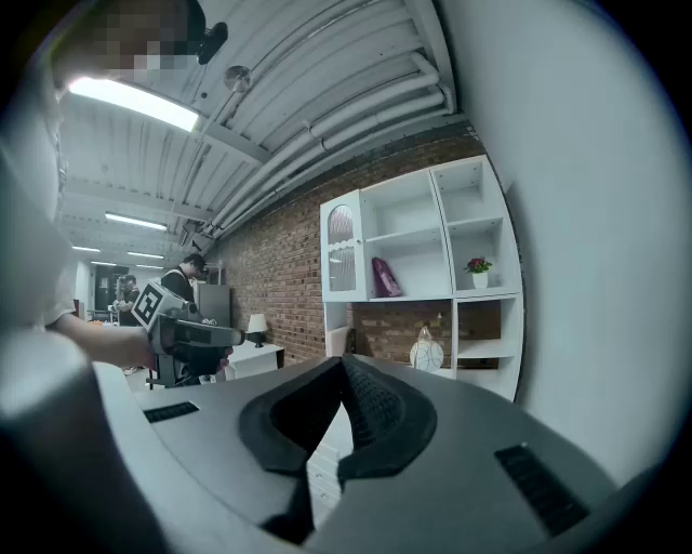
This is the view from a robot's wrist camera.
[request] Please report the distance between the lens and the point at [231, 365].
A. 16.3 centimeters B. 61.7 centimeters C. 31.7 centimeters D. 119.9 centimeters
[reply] D
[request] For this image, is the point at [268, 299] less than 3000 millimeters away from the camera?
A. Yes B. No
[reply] A
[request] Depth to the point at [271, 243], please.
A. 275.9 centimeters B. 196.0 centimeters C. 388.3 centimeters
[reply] B
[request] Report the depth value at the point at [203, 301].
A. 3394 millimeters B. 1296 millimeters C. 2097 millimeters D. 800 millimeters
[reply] C
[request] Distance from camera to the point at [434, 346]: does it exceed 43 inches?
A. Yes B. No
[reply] B
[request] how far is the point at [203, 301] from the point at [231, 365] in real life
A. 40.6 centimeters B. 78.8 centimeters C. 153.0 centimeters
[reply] C
